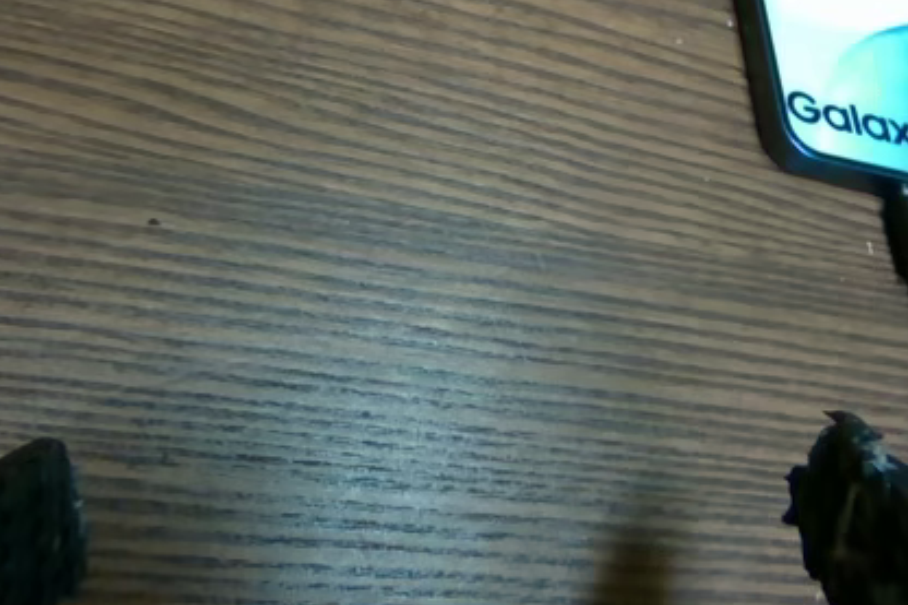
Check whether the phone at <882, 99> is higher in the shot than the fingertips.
Yes.
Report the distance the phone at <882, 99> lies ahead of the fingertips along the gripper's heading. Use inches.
3.9 inches.
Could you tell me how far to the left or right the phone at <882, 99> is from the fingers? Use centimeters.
That's 11.4 centimeters right.
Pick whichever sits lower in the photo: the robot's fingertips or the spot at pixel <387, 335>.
In the photo, the robot's fingertips appear lower than the spot at pixel <387, 335>.
